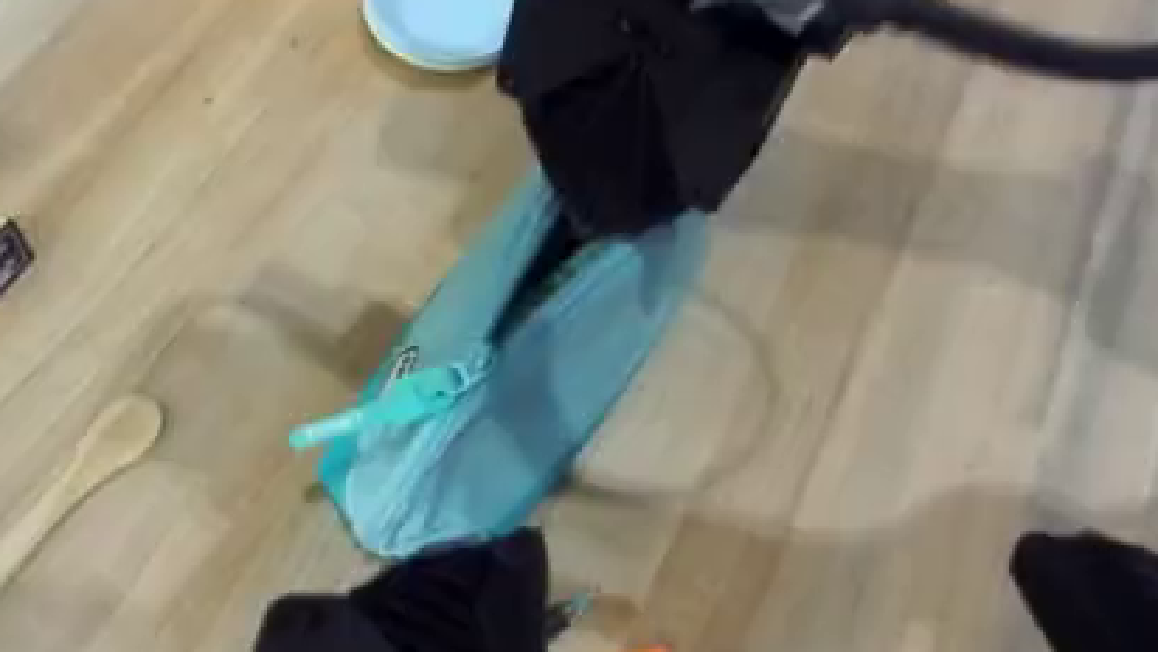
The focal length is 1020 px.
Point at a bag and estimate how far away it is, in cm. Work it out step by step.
Pixel: (501, 386)
Opposite edges: (352, 539), (629, 236)
Size in the image = √((629 − 352)² + (539 − 236)²) = 411 px
True size ≈ 15.0 cm
Depth = focal length × true size ÷ size in the image = 1020 × 15.0 ÷ 411 = 37.2 cm
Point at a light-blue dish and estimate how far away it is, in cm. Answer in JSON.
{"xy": [439, 9], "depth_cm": 51.3}
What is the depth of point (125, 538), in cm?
40.1
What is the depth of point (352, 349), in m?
0.445
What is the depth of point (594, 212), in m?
0.356
